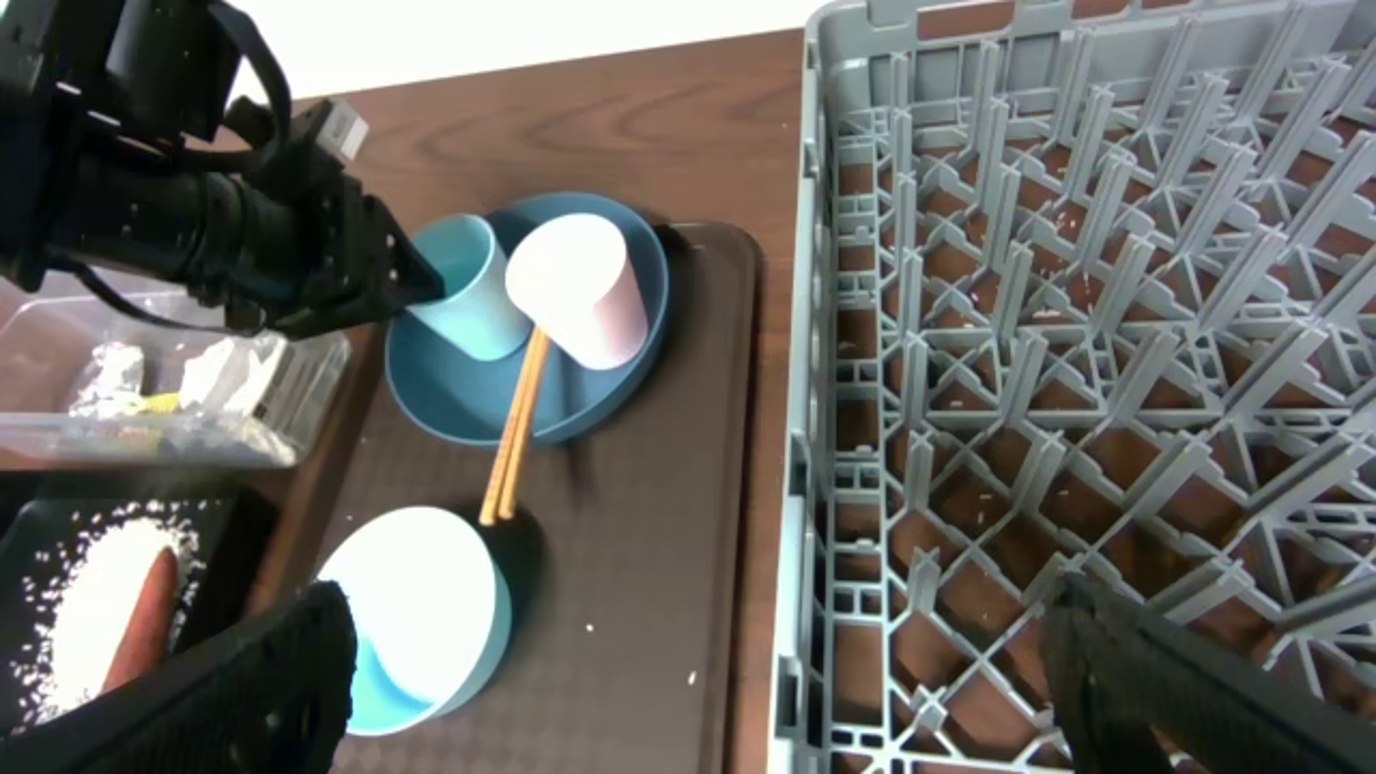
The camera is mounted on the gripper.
i wonder if the pale pink cup at (570, 276) is wider than 20 centimeters No.
Before I go further, how long is the pale pink cup at (570, 276) in cm? 9.7 centimeters.
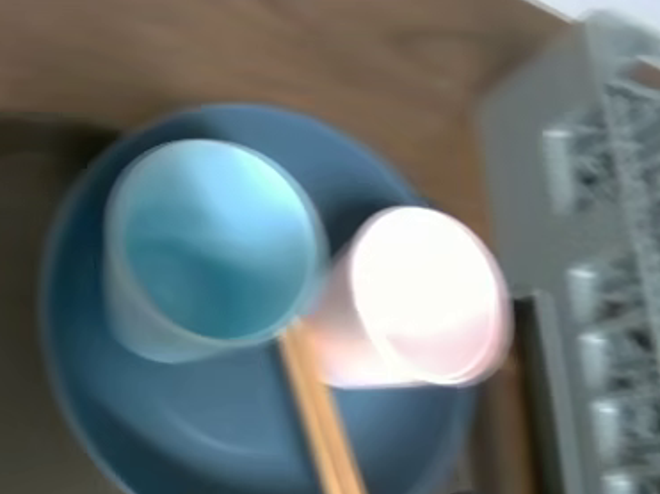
i wonder if the light blue cup at (182, 246) is wider than 5 centimeters Yes.
